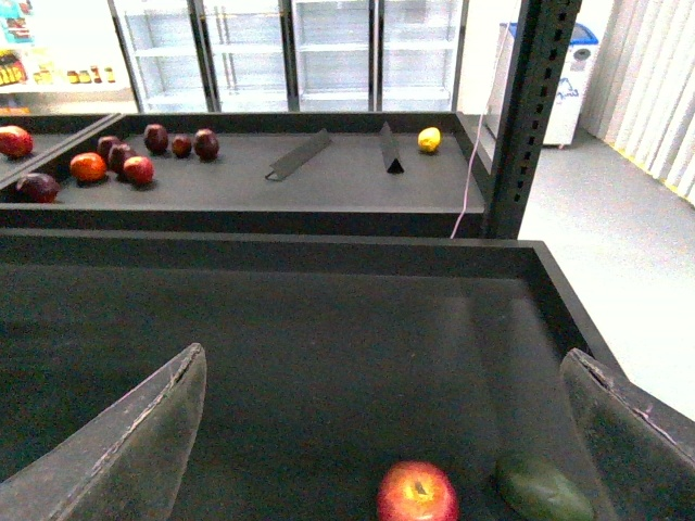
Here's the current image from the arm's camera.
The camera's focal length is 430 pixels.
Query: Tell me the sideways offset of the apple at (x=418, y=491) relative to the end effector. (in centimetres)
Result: 6.0 centimetres right
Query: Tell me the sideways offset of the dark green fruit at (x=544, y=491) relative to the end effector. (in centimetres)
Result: 18.8 centimetres right
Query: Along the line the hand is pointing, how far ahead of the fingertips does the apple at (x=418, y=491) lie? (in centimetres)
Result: approximately 17.4 centimetres
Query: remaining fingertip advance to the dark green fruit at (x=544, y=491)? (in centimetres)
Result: approximately 18.3 centimetres
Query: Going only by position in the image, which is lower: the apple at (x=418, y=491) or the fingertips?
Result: the apple at (x=418, y=491)
